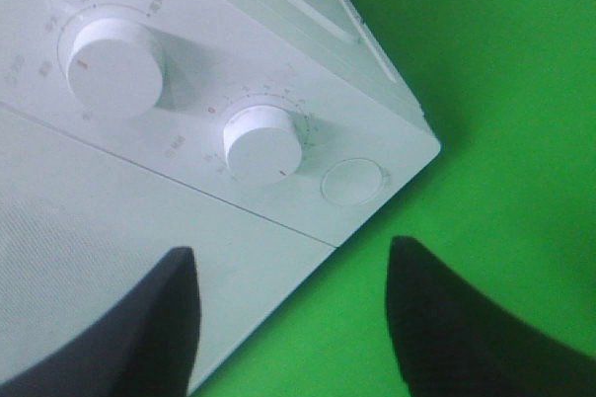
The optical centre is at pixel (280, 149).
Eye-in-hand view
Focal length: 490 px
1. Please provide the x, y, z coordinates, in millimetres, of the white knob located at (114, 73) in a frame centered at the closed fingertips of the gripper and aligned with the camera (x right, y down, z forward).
[-66, -61, 76]
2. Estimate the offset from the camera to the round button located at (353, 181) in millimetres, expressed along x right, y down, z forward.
[39, 17, 265]
